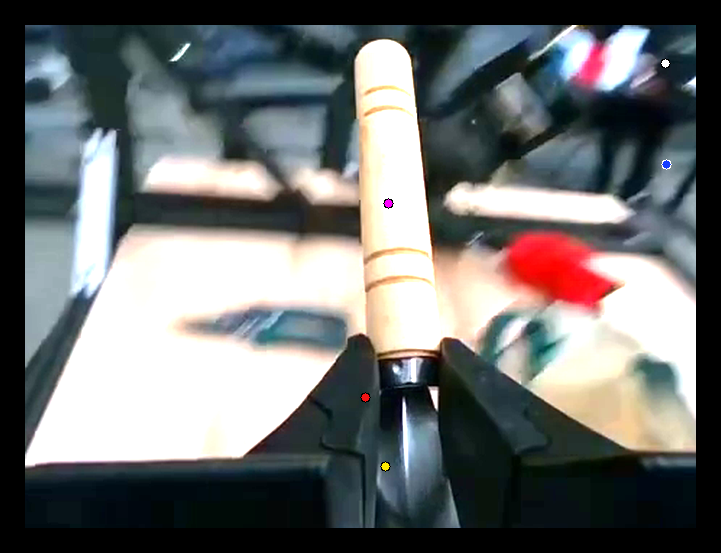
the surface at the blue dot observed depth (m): 3.53
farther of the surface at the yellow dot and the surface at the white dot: surface at the white dot
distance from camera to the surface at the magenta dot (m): 0.11
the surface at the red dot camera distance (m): 0.07
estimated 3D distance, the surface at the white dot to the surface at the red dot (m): 3.03
